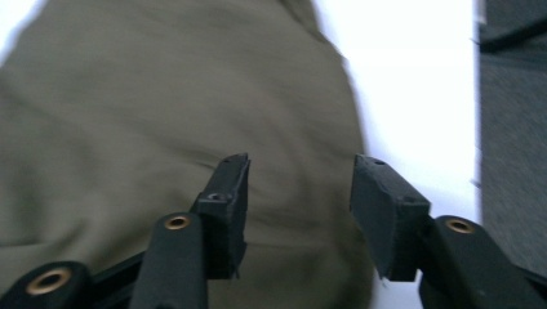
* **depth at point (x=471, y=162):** 6 in
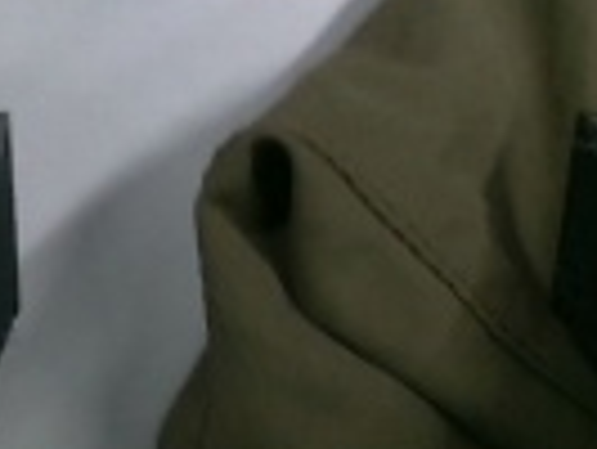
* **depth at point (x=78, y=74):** 5 in
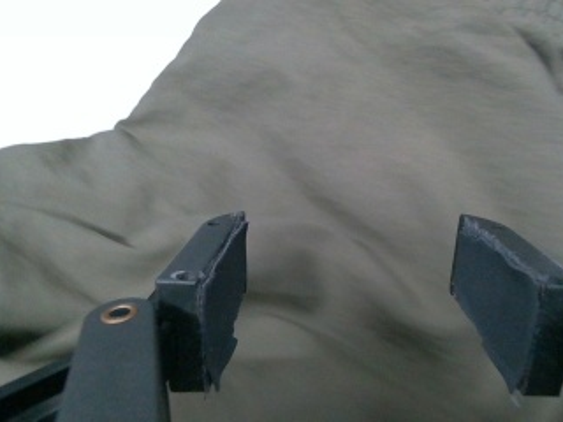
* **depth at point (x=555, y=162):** 7 in
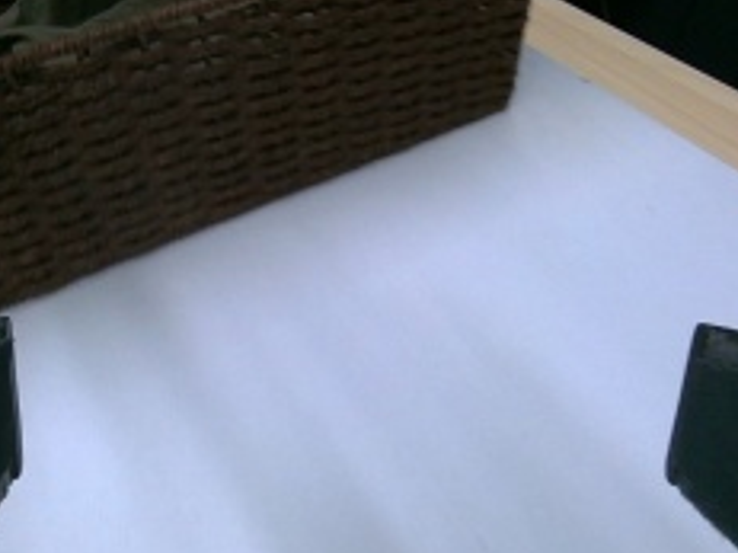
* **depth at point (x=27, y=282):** 12 in
